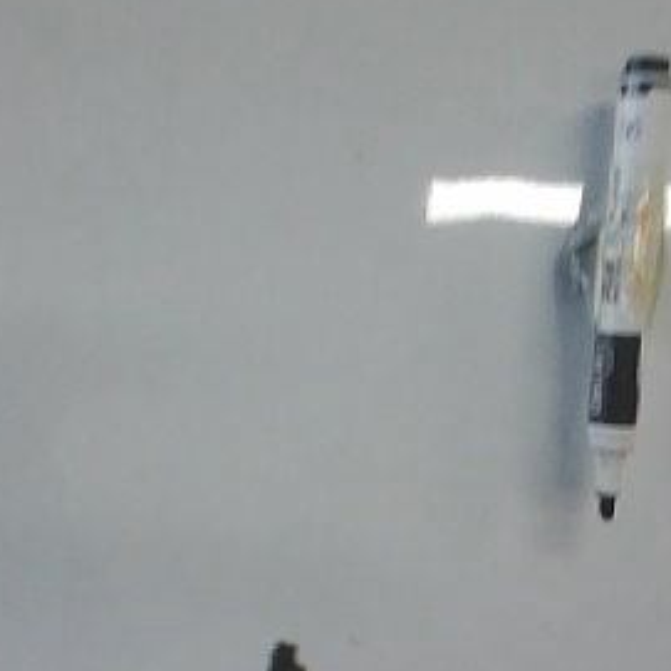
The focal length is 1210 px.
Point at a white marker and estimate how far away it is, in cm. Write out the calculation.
Location: (637, 179)
Edge pixels: (599, 513), (650, 55)
Size in the image = √((650 - 599)² + (513 - 55)²) = 461 px
Actual size ≈ 13.5 cm
Depth = focal length × actual size / size in the image = 1210 × 13.5 / 461 = 35.4 cm
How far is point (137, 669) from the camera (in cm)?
41.2
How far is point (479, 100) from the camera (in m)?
0.37
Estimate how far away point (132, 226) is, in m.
0.38
